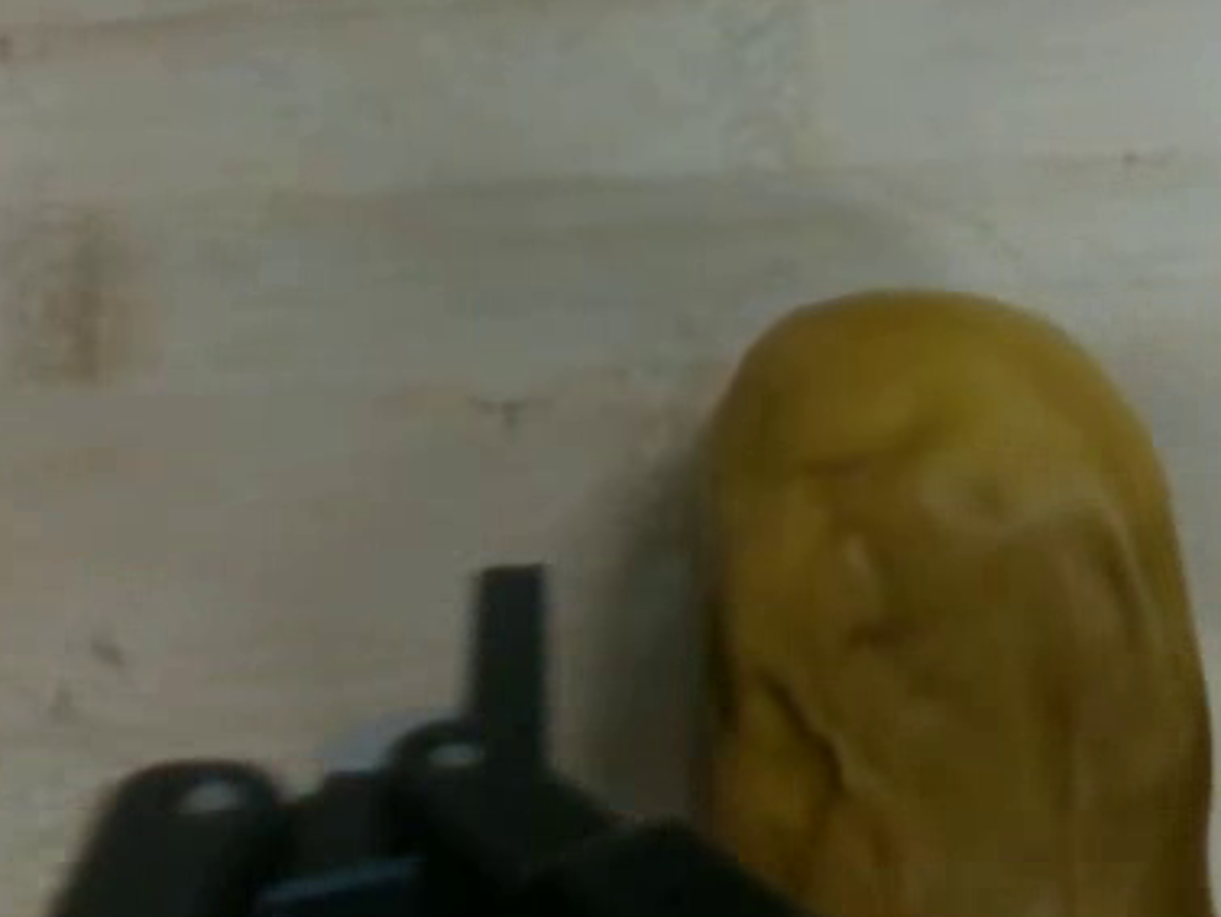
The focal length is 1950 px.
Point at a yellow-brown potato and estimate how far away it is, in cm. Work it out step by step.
Location: (960, 753)
Edge pixels: (717, 622), (1190, 622)
Apparent size = 1190 − 717 = 473 px
True size ≈ 4.4 cm
Distance from the camera = focal length × true size ÷ apparent size = 1950 × 4.4 ÷ 473 = 18.1 cm
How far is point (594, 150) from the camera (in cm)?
24.7
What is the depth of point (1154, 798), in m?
0.18
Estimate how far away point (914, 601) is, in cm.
18.2
